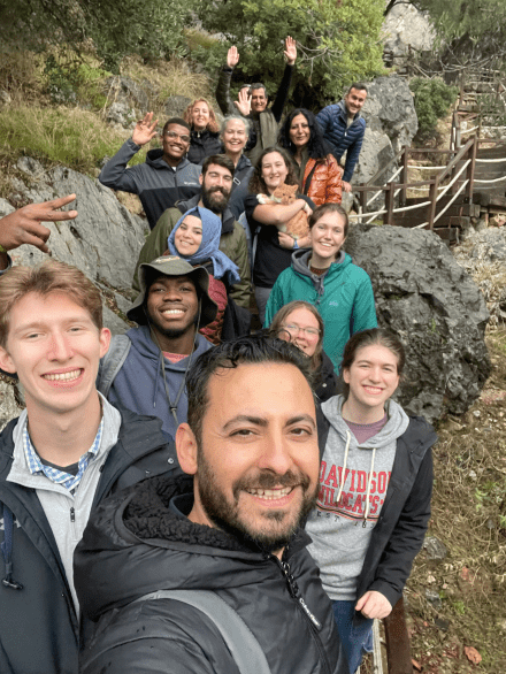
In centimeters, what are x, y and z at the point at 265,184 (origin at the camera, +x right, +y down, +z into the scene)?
(11, -133, 432)

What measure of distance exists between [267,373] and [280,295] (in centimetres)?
241

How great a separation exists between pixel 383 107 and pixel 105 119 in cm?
1287

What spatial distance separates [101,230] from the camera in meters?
5.49

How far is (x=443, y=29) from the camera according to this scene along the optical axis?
23.7 meters

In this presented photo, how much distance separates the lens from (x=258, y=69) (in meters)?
13.8

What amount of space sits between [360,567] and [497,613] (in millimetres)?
3019

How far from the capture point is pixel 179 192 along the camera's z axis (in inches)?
187

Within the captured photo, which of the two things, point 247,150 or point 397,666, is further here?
point 247,150

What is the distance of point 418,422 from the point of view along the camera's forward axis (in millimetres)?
2462

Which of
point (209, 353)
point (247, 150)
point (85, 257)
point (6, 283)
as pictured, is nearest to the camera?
point (209, 353)

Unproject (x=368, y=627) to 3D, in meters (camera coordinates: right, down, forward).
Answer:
(0.54, 1.37, 2.35)

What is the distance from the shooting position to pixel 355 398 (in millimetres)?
2410

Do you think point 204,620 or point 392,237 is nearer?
point 204,620

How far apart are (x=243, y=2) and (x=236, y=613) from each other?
15.0 m

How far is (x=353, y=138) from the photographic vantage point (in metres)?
6.61

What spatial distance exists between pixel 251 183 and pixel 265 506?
3.68 m

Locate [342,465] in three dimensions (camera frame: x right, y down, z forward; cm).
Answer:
(42, 60, 235)

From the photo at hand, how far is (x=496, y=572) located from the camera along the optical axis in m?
4.77

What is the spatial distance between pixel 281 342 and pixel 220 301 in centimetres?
201

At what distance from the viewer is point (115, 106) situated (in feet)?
32.0

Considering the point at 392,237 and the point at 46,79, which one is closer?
the point at 392,237

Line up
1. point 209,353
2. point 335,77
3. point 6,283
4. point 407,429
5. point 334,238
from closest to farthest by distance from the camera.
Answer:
point 209,353 → point 6,283 → point 407,429 → point 334,238 → point 335,77
